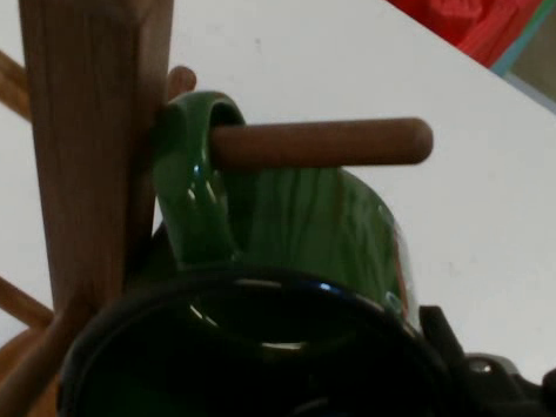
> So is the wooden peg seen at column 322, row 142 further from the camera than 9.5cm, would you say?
Yes.
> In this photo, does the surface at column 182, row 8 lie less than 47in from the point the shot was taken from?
Yes.
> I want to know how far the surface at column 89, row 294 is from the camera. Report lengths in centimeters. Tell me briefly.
The distance from the camera to the surface at column 89, row 294 is 19cm.
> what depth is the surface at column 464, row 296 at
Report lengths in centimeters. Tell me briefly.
In this image, the depth of the surface at column 464, row 296 is roughly 49cm.
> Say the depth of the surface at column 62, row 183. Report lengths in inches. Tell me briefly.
Seen from the camera, the surface at column 62, row 183 lies at a depth of 6in.
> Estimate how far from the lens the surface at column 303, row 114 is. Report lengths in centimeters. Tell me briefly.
Looking through the camera, the surface at column 303, row 114 is about 56cm away.
